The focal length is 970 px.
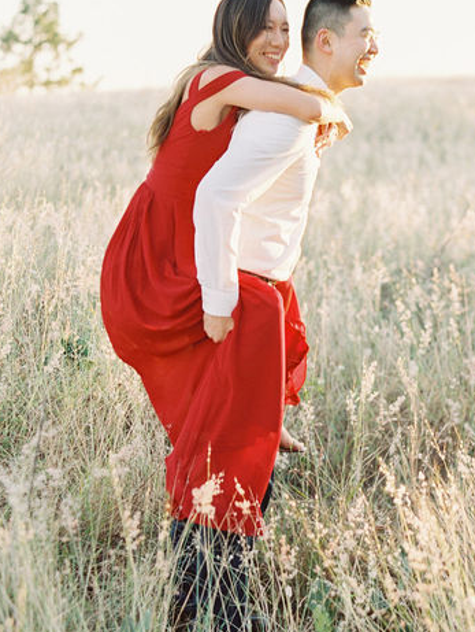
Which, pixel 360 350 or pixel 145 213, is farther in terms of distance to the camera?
pixel 360 350

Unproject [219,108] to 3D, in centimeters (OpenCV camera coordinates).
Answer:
(-5, -60, 281)

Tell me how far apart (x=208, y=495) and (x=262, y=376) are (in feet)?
1.52

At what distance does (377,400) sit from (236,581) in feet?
5.58

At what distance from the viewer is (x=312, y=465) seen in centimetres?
390

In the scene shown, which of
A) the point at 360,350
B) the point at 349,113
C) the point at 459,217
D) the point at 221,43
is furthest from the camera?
the point at 349,113

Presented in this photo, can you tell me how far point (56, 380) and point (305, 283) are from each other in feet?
7.20

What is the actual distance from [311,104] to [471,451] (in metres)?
1.95

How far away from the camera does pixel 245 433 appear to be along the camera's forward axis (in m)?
2.88

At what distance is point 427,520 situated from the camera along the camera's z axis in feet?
8.54

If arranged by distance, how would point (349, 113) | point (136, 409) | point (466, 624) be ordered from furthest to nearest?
point (349, 113) > point (136, 409) > point (466, 624)

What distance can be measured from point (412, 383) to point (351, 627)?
1.65 metres

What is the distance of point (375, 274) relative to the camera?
5326mm

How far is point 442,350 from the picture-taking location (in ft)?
15.3

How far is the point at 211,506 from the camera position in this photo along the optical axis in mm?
2541

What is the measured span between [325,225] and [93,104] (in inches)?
449

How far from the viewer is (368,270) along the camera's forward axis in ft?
21.1

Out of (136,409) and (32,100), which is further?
(32,100)

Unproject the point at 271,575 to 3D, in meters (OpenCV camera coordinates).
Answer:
(0.10, 0.75, 2.84)

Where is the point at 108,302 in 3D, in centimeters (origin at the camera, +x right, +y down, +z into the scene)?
(-40, -4, 307)

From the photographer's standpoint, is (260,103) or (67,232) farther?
(67,232)

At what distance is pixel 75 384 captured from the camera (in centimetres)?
389

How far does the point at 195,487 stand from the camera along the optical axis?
2890 millimetres
